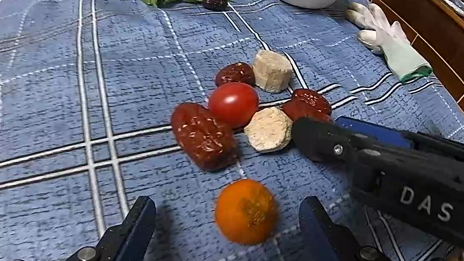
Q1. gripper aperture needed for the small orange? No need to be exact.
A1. about 30 mm

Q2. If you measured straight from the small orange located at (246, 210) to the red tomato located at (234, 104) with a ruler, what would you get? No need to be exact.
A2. about 66 mm

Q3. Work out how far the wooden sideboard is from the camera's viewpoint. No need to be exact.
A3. about 436 mm

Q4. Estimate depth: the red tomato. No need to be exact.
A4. about 155 mm

